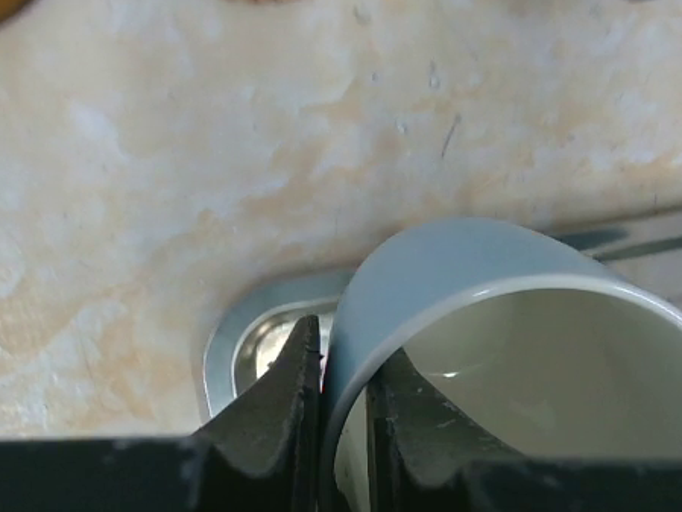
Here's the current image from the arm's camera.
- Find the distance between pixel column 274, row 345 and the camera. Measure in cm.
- 24.4 centimeters.
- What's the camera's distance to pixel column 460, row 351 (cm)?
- 19.5 centimeters.
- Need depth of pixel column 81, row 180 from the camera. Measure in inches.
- 8.8 inches.
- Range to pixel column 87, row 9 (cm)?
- 21.7 centimeters.
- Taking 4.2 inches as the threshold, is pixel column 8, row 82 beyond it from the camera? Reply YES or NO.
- YES.
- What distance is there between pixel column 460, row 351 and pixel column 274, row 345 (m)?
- 0.083 meters.
